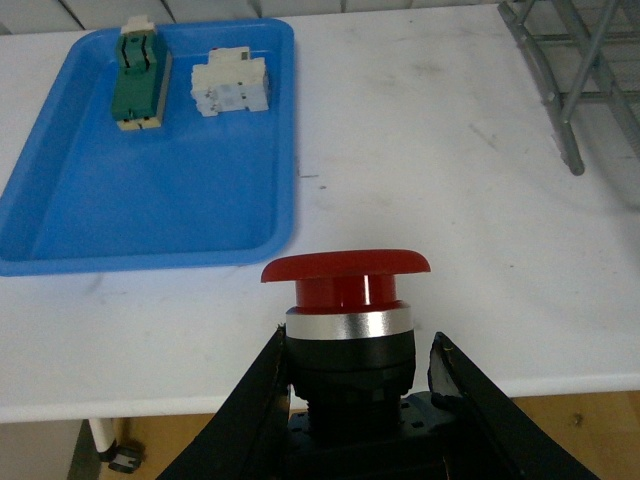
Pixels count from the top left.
**Depth-wise, which is further back, the spot at pixel column 259, row 341 or the spot at pixel column 371, row 406?**
the spot at pixel column 259, row 341

**Would the button at column 345, row 290 be more than 5 centimetres from the camera in this shot? Answer yes or no.**
yes

**Between the spot at pixel column 32, row 140 and the spot at pixel column 481, row 359, which is nearer the lens?**
the spot at pixel column 481, row 359

**How far away from the viewer does the spot at pixel column 245, row 70 sit? (in cm) Round it. Write numbers in words.**
forty-one centimetres

**whats closer to the camera the spot at pixel column 483, row 25 or the spot at pixel column 103, row 351**
the spot at pixel column 103, row 351

**What's the length of the vector from the button at column 345, row 290 to the spot at pixel column 245, row 70? (in cm) Round it. Write numbers in words.**
thirty-nine centimetres

**need distance the spot at pixel column 103, row 351 to the spot at pixel column 32, row 140
(in cm) Round it. Write numbers in words.**
twenty-four centimetres

